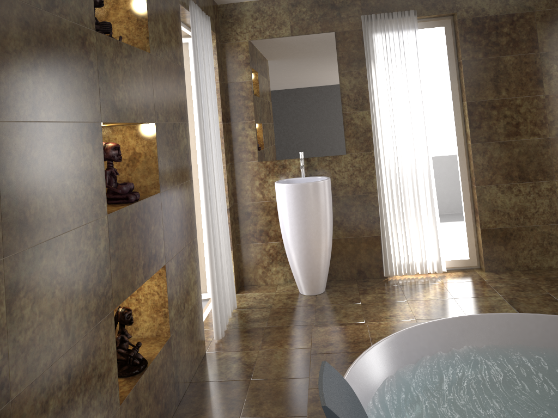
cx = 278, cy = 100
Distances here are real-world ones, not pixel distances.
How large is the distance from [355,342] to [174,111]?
1648 millimetres

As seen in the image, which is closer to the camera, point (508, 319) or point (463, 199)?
point (508, 319)

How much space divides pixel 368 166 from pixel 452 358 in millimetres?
1794

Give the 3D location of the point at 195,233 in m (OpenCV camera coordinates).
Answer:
(-0.52, 0.82, 2.92)

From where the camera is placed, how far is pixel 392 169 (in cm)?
402

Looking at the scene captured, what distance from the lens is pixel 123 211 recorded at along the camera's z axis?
194 cm

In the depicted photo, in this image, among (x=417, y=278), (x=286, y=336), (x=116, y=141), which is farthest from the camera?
(x=417, y=278)

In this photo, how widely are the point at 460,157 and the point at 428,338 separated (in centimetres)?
190

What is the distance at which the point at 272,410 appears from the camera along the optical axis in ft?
7.39

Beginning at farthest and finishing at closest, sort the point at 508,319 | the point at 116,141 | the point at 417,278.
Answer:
1. the point at 417,278
2. the point at 508,319
3. the point at 116,141

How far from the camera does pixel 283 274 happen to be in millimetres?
4076

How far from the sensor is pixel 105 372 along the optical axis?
1683 millimetres

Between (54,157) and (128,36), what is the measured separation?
108cm

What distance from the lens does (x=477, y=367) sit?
2.33 meters

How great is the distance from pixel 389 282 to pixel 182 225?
2.04m

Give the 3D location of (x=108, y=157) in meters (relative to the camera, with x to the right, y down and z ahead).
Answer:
(-0.76, 0.25, 2.09)

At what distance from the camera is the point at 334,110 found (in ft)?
13.4

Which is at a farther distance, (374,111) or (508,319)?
(374,111)

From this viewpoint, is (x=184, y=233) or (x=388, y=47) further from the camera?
(x=388, y=47)

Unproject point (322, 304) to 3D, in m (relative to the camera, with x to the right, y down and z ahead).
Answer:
(0.33, 1.53, 3.52)

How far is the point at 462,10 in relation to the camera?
4037mm

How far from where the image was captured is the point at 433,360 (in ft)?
7.94

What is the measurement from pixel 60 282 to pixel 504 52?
375 cm
